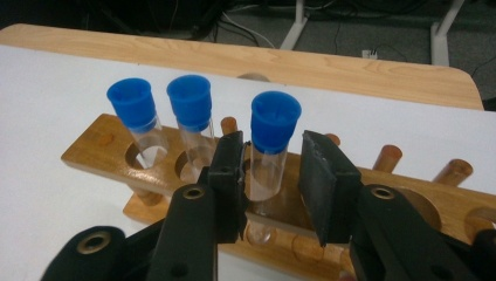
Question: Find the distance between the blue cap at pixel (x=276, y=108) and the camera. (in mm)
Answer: 76 millimetres.

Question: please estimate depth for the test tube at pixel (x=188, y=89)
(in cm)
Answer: 9.6 centimetres.

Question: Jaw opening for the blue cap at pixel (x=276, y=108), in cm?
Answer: 1.2 centimetres.

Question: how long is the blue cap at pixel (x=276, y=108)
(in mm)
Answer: 19 millimetres.

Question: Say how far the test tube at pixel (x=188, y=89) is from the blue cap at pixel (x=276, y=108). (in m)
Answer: 0.038 metres.

